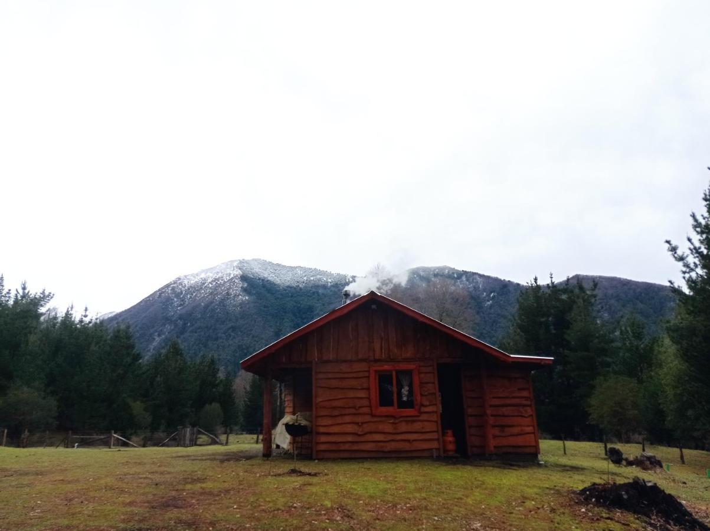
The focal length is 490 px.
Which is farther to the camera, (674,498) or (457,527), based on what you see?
(674,498)

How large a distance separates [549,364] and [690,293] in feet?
41.5

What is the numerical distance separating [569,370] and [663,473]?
2352 centimetres

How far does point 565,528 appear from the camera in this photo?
8.91 m

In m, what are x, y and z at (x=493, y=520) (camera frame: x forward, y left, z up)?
(9.16, -2.58, -4.77)

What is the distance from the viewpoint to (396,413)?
16469 mm

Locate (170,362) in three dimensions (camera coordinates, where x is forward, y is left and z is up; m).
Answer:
(48.97, 18.39, -9.70)

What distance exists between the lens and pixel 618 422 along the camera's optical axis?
98.6ft

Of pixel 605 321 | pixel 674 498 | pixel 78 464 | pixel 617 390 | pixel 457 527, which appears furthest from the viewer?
pixel 605 321

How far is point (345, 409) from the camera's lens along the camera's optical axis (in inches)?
652

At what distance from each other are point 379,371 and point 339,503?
7.18 meters

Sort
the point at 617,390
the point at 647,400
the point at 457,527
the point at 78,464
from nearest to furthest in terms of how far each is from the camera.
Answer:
1. the point at 457,527
2. the point at 78,464
3. the point at 617,390
4. the point at 647,400

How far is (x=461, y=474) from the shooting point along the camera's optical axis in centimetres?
1335

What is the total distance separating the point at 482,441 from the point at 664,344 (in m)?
31.2

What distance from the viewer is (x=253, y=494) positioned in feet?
34.7

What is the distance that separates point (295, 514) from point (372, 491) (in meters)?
2.52

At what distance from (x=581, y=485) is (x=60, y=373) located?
39.0 metres

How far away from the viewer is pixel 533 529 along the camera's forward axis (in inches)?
345

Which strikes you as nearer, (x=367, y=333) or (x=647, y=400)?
(x=367, y=333)

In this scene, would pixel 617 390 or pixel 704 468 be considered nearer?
pixel 704 468

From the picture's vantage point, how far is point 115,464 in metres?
16.2

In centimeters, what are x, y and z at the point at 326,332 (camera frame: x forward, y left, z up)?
(1714, 99, -234)

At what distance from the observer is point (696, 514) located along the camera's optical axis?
11188 millimetres
